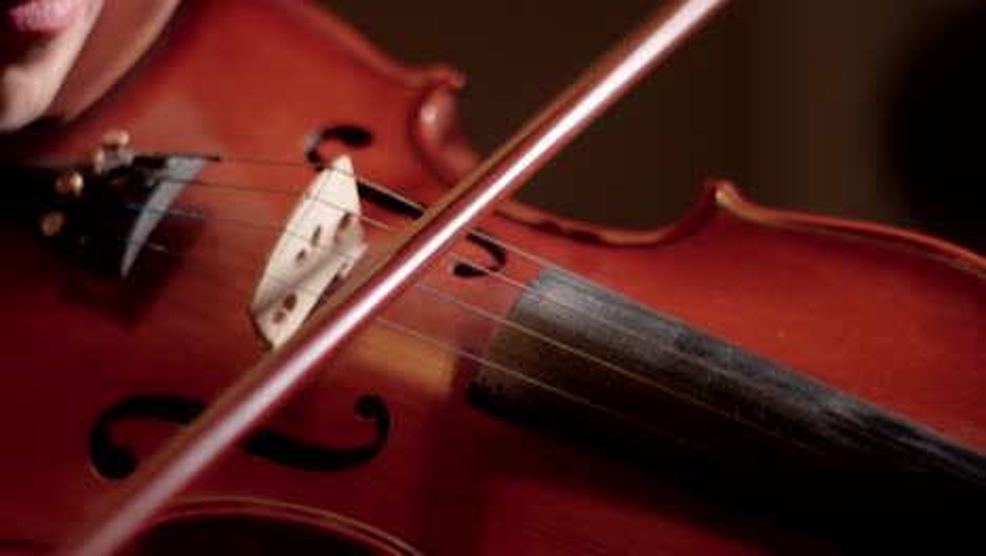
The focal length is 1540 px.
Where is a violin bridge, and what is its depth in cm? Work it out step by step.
Location: (310, 253)
Edge pixels: (266, 342), (350, 161)
Size in the image = √((350 - 266)² + (342 - 161)²) = 200 px
True size ≈ 3.9 cm
Depth = focal length · true size / size in the image = 1540 · 3.9 / 200 = 30.0 cm
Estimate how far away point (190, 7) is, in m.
0.352
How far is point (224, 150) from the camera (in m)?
0.333
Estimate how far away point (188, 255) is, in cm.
31.5
